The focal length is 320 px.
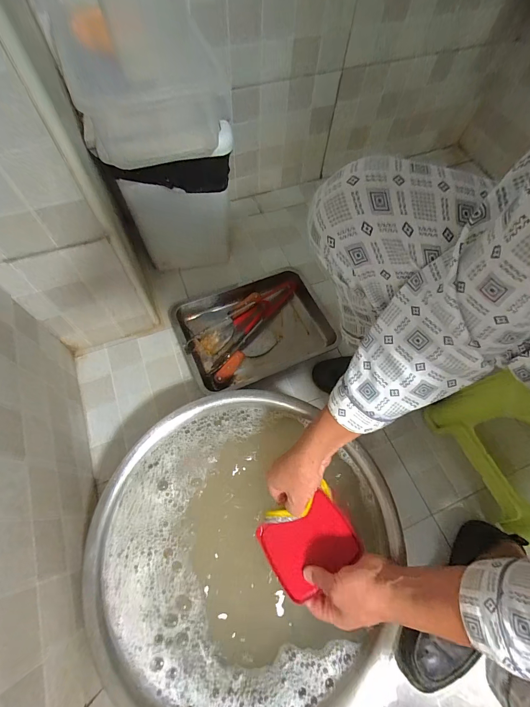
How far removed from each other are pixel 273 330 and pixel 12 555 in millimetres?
608

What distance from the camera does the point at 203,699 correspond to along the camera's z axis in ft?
1.324

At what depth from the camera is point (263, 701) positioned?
0.404 metres

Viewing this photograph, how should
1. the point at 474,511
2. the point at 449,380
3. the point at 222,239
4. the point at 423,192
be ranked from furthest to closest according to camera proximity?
the point at 222,239 → the point at 474,511 → the point at 449,380 → the point at 423,192

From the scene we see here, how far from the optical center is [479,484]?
2.115 ft

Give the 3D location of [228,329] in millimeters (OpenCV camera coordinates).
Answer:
(-89, -59, 778)

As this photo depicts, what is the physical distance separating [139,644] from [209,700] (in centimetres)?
11.1

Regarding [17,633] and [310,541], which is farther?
[310,541]

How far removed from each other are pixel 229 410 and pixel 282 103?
818 millimetres

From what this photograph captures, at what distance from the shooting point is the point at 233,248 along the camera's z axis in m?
0.894

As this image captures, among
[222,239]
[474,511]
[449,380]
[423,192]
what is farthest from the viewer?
[222,239]

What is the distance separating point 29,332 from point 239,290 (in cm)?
45.1

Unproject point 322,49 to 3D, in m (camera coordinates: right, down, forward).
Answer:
(0.151, -0.793, 0.829)

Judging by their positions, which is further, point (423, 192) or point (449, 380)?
point (449, 380)

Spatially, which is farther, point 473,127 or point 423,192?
point 473,127

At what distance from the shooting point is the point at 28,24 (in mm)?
531

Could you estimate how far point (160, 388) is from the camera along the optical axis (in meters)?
0.724

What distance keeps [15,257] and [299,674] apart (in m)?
0.718

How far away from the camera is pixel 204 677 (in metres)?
0.410

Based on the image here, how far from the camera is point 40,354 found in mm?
588

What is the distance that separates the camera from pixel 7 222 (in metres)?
0.447

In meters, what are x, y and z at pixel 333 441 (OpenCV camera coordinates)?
(0.092, 0.117, 0.424)

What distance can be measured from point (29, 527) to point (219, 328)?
0.498m
